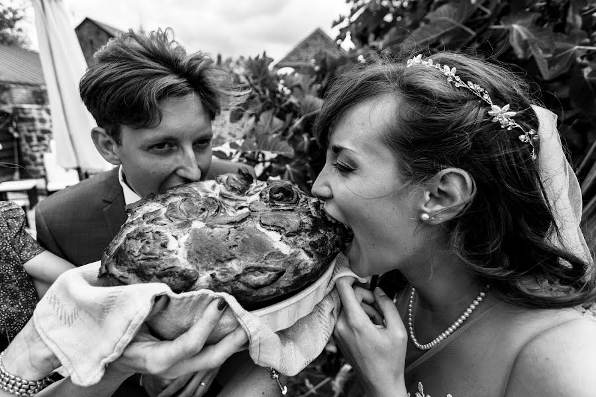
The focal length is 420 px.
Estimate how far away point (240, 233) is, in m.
0.357
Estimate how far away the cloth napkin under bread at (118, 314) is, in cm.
33.6
